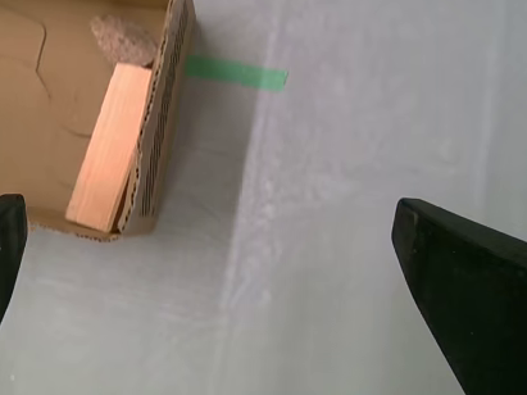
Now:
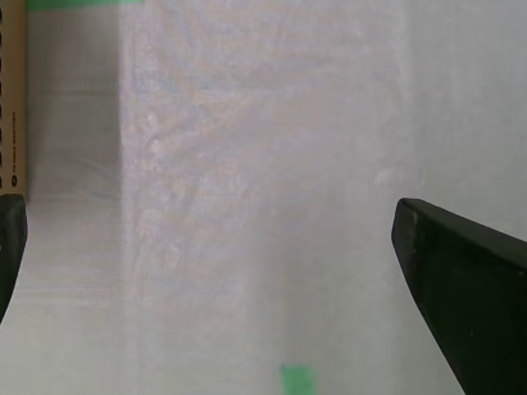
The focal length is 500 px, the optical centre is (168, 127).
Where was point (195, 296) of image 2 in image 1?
[275, 336]
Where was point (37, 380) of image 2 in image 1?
[130, 374]
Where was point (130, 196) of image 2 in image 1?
[237, 243]
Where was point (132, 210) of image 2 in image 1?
[237, 255]
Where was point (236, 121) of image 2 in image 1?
[336, 203]
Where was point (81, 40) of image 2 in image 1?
[222, 109]
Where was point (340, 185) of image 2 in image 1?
hidden
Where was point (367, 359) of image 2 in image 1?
out of view
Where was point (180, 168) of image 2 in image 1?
[283, 230]
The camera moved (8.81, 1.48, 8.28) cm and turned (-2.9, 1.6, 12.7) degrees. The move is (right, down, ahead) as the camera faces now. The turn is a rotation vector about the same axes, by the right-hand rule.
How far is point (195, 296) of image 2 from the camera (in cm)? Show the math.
Same point in image 1: (275, 336)
Lens distortion: small
With the camera's turn undone = (275, 336) rotated by (2.9, -1.6, -12.7) degrees = (298, 280)
Disparity in x = 298 − 195 = 103 px
Pixels from centre = 298 − 168 = 130 px
Depth = (focal length × move right − pixels from centre × move ahead) ÷ disparity = (500 × 8.81 − 130 × 8.28) ÷ 103 = (4405 − 1076.4) ÷ 103 = 3328.6 ÷ 103 = 32.3 cm
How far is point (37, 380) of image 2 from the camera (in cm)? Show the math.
Same point in image 1: (130, 374)
Lens distortion: small
With the camera's turn undone = (130, 374) rotated by (2.9, -1.6, -12.7) degrees = (168, 347)
Disparity in x = 168 − 37 = 131 px
Pixels from centre = 168 − 168 = 0 px
Depth = (focal length × move right − pixels from centre × move ahead) ÷ disparity = (500 × 8.81 − 0 × 8.28) ÷ 131 = (4405 − 0) ÷ 131 = 4405 ÷ 131 = 33.6 cm
